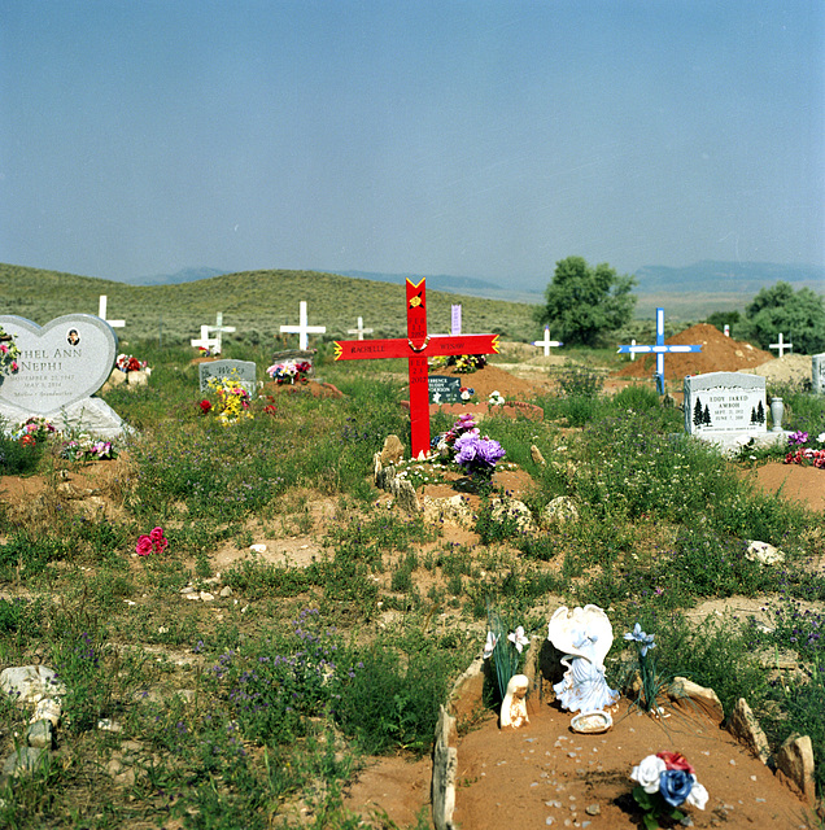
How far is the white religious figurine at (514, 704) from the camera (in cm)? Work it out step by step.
Edge pixels: (514, 675), (514, 728)
Real size ≈ 29.0 cm
Apparent size = 728 − 675 = 53 px
Focal length ≈ 730 px
Depth = focal length × real size ÷ apparent size = 730 × 29.0 ÷ 53 = 399.4 cm
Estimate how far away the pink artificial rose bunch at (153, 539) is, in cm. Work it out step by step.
Edge pixels: (136, 543), (168, 543)
Real size ≈ 31.1 cm
Apparent size = 168 − 136 = 32 px
Depth = focal length × real size ÷ apparent size = 730 × 31.1 ÷ 32 = 709.5 cm
